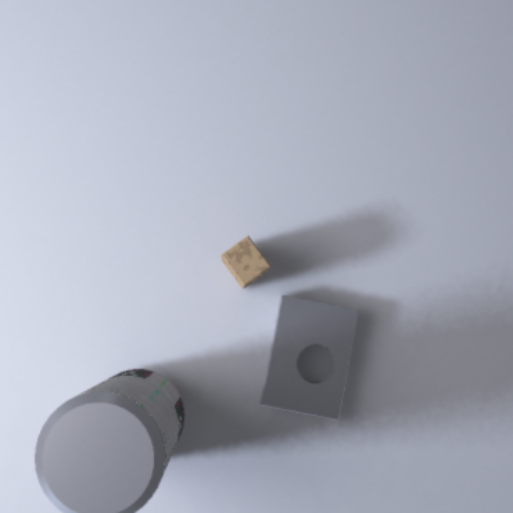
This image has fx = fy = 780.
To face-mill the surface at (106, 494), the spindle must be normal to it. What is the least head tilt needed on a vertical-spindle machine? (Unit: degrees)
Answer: about 0°
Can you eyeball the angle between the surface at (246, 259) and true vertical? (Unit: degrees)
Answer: about 90°
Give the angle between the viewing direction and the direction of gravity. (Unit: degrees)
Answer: about 4°
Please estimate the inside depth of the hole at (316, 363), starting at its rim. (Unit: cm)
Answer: about 1.2 centimetres
